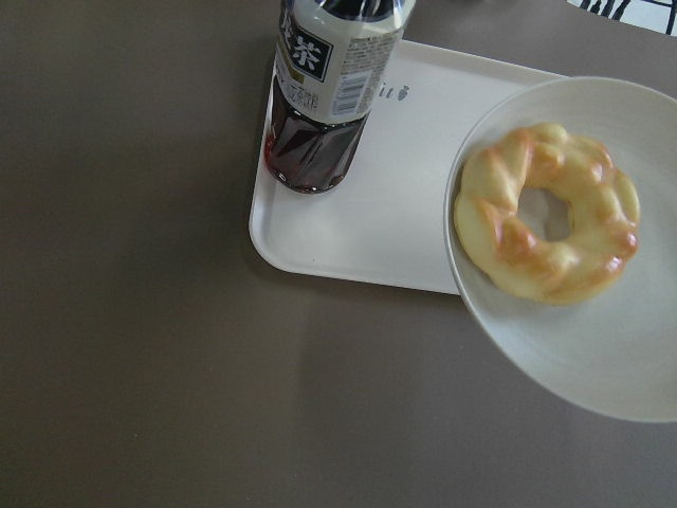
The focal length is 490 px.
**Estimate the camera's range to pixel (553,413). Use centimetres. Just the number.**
36.7

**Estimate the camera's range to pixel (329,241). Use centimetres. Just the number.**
37.2

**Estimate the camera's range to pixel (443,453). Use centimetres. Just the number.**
34.2

